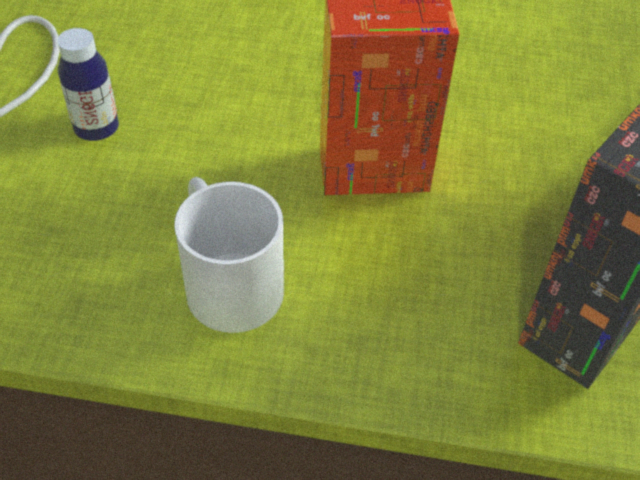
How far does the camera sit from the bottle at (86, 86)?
74.4cm
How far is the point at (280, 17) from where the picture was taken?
91.9cm
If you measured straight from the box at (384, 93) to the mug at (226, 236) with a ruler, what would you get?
17.0cm
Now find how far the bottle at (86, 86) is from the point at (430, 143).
30.2cm
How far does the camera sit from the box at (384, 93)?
66.9cm
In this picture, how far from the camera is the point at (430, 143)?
71.5cm
